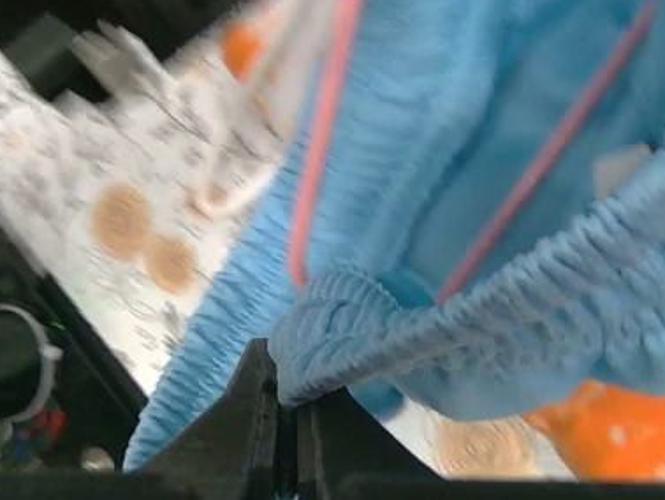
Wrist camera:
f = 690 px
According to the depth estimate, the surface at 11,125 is 39.0 cm from the camera.
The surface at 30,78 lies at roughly 9.1 cm from the camera.
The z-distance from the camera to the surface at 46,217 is 37.9 cm.
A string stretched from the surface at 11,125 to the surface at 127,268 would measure 11.8 cm.
